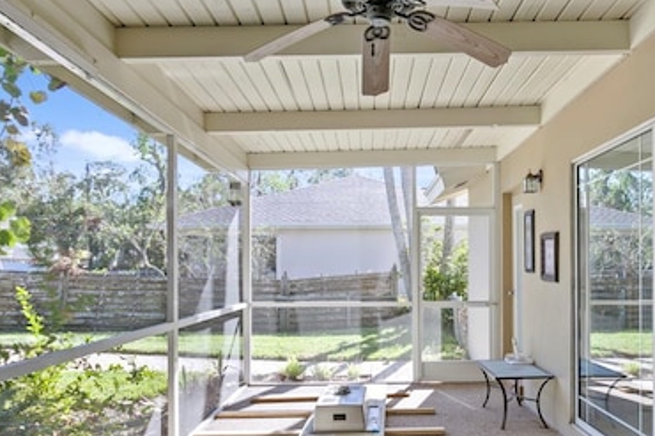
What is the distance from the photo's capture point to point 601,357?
11.7 ft

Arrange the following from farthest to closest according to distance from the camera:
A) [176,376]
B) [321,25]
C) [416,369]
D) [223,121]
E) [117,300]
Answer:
[416,369] → [223,121] → [176,376] → [117,300] → [321,25]

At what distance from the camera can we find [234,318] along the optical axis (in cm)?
583

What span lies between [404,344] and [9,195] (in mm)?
4608

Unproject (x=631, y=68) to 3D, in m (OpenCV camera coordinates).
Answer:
(1.80, -0.89, 3.07)

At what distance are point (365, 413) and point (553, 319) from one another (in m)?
1.77

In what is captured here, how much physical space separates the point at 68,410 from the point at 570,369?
3369 millimetres

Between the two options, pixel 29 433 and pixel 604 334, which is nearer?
pixel 29 433

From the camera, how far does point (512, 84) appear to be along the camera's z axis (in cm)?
407

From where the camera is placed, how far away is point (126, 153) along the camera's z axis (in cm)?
346

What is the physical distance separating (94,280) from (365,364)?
3.78 m

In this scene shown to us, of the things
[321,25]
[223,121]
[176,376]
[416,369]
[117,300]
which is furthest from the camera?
[416,369]

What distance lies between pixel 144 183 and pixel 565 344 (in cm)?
329

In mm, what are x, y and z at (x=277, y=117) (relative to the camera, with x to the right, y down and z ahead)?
(-421, -887, 5101)

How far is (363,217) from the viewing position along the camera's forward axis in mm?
6363

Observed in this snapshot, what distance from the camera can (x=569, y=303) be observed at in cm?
399

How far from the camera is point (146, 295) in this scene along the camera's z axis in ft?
11.9

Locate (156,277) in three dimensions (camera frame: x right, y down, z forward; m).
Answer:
(-1.10, 0.40, 3.78)

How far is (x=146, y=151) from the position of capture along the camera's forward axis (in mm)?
3770

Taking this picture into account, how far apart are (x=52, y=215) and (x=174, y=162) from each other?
159cm

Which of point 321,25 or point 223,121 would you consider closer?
point 321,25

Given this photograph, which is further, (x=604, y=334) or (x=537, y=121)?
(x=537, y=121)

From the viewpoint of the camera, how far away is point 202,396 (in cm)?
472
